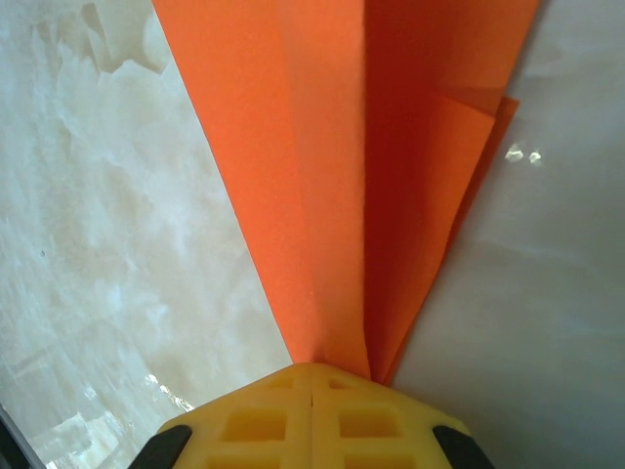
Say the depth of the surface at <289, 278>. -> ~90 mm
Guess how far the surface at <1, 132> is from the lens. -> ~185 mm
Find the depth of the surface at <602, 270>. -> ~55 mm
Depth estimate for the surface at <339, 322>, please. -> ~84 mm
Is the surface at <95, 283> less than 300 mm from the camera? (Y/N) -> Y
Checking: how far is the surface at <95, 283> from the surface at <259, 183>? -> ~107 mm
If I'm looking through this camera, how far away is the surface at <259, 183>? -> ~90 mm
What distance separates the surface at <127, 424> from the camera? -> ~167 mm
